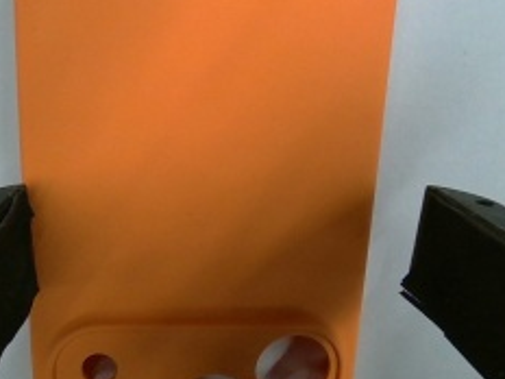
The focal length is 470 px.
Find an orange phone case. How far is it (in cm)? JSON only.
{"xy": [205, 147], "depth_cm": 9.0}
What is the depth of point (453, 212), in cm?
8.1
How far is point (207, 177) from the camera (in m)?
0.091
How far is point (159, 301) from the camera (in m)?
0.096
